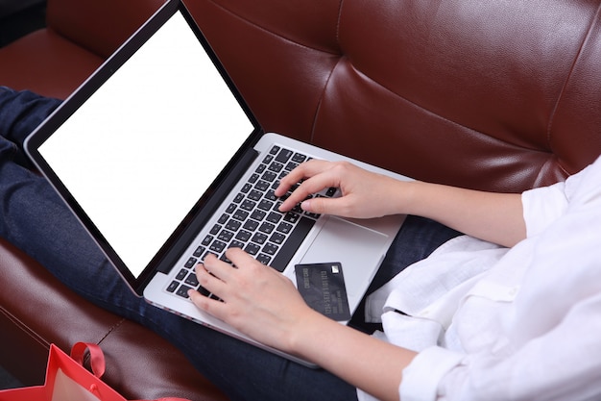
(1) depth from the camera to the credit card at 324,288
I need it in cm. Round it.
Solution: 124
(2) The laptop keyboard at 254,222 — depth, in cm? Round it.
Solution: 131
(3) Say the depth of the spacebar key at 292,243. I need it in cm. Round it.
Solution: 129
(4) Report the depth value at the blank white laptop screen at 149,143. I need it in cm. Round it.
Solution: 127
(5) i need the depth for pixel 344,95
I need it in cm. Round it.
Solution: 145
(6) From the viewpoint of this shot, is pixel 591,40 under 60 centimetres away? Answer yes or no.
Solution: No.
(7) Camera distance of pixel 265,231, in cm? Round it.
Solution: 131
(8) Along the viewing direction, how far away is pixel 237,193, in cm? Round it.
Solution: 135
